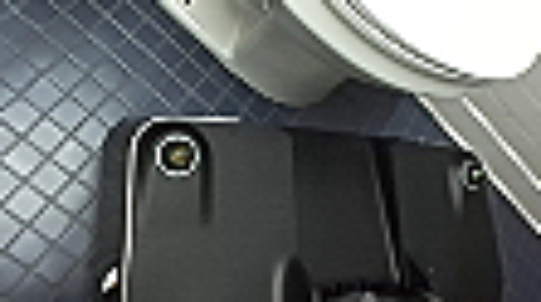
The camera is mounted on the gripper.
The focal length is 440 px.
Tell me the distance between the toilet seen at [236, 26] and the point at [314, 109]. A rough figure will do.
26 cm
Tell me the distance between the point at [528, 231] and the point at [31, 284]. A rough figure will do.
129 cm
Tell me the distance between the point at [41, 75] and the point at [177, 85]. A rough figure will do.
24 cm
